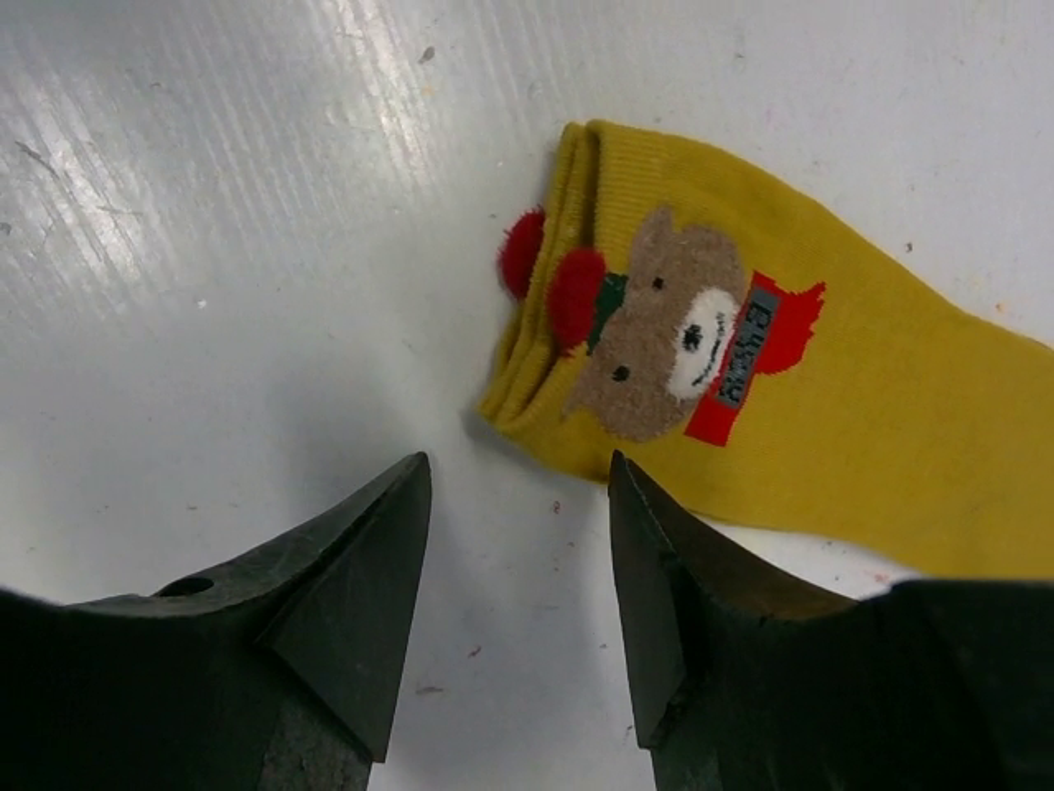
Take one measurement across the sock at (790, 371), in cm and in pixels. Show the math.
Physical size ≈ 8.1 cm
Edge pixels: (744, 523), (837, 219)
Apparent size = √((837 − 744)² + (523 − 219)²) = 318 px
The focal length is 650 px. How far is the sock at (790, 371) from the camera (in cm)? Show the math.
Depth = focal length × physical size / apparent size = 650 × 8.1 / 318 = 16.6 cm
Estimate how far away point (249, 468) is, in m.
0.140
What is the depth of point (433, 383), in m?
0.150
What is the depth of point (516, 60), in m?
0.143
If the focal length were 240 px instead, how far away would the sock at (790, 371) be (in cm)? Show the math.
Depth = focal length × physical size / apparent size = 240 × 8.1 / 318 = 6.1 cm
